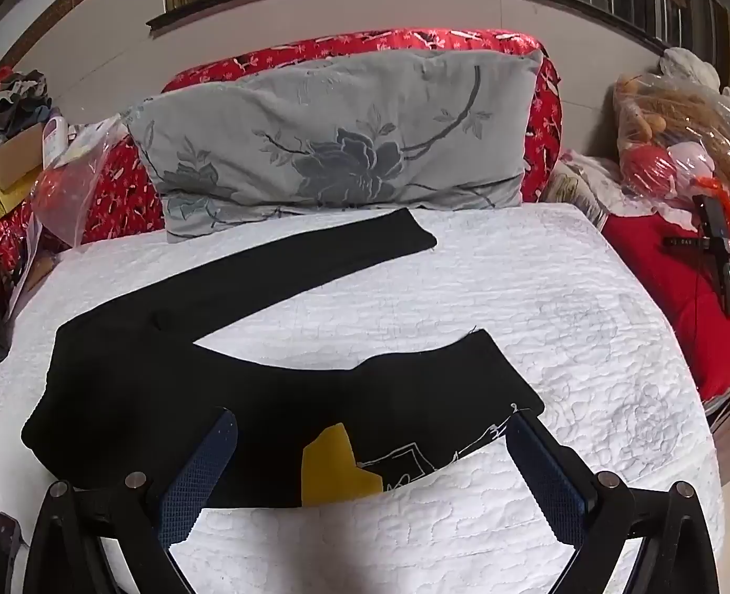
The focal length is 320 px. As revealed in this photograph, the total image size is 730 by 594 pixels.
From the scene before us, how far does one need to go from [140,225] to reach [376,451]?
0.69 meters

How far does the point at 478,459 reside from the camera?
0.21 m

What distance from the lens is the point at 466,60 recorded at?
34.3 centimetres

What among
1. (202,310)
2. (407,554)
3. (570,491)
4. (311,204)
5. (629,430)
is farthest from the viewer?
(311,204)

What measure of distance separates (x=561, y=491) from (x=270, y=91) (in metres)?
0.50

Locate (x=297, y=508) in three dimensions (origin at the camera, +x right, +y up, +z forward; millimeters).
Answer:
(-50, -153, 196)

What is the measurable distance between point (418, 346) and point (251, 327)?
170 mm

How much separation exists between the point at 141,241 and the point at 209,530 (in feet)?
1.82

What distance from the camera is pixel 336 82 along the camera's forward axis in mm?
372

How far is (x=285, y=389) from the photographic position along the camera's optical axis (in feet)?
0.86

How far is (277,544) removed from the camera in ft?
0.58

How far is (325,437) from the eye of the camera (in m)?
0.23

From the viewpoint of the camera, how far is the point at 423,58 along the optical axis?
361 millimetres

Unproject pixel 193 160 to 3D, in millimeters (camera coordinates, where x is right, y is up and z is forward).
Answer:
(-261, 211, 414)

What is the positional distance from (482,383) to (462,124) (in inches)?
13.41

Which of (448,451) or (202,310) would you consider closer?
(448,451)

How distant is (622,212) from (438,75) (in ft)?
1.56

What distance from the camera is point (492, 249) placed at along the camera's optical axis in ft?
1.31

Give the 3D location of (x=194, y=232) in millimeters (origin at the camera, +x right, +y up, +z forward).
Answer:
(-290, 114, 492)

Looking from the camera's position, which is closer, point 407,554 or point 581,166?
point 407,554

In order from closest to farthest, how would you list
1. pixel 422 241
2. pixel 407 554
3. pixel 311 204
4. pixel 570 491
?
pixel 570 491 → pixel 407 554 → pixel 422 241 → pixel 311 204

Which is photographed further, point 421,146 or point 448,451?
point 421,146

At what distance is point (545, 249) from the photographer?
1.276 feet
